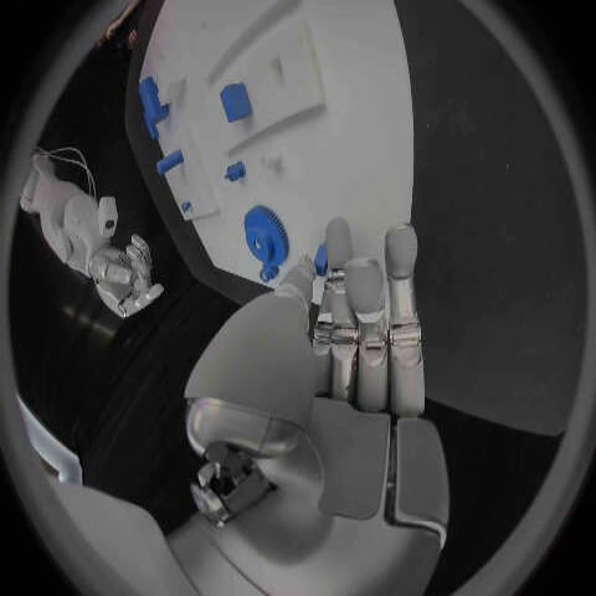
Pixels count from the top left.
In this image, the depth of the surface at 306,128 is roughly 3.7 inches.
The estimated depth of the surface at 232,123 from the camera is 4.5 inches.
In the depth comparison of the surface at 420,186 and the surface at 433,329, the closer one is the surface at 420,186.
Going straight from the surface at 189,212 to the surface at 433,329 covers 14.9 inches.
